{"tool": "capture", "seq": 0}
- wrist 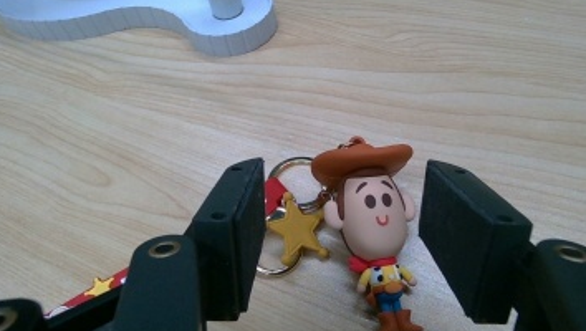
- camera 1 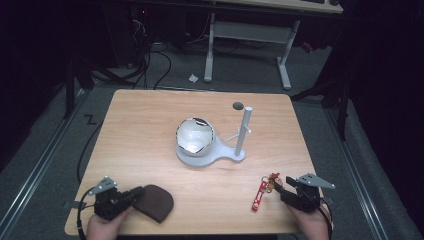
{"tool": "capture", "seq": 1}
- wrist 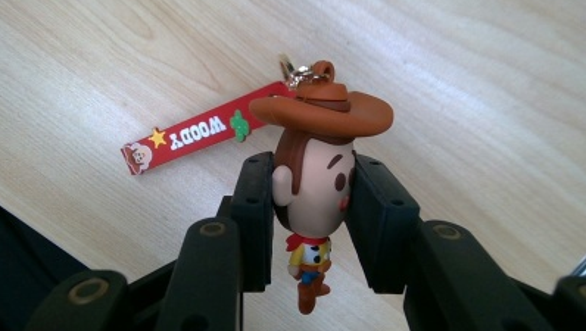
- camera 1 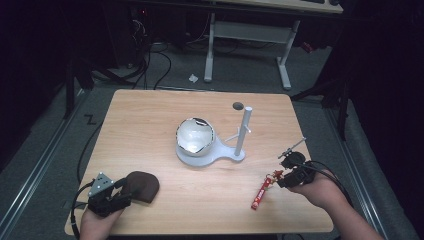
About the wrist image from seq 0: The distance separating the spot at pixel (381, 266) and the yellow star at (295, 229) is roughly four centimetres.
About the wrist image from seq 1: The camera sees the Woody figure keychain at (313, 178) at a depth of nine centimetres.
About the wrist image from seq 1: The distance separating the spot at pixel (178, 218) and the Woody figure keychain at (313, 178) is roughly twelve centimetres.
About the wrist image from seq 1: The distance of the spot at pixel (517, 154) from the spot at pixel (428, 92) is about six centimetres.
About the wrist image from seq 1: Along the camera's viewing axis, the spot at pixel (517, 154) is nineteen centimetres out.
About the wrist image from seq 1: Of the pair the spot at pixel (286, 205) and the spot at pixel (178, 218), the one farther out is the spot at pixel (178, 218).
